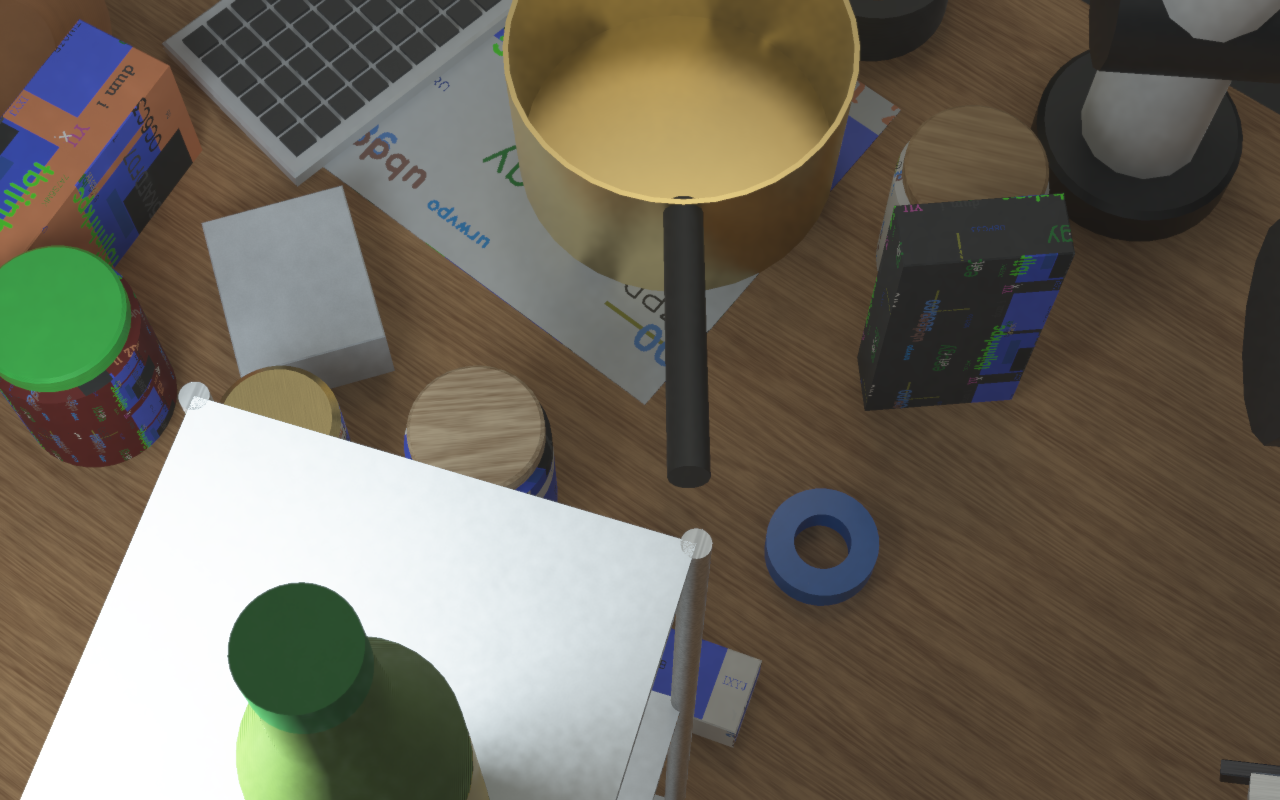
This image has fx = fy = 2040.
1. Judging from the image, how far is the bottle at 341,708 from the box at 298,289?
733 mm
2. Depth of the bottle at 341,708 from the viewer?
447 mm
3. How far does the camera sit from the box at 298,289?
1157 mm
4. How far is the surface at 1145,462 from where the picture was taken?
1170 mm
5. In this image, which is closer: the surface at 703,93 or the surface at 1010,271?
The surface at 1010,271
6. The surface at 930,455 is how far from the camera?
1171 mm
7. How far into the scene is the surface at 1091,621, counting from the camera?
1133 mm
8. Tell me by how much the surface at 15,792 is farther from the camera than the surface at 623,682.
416 mm
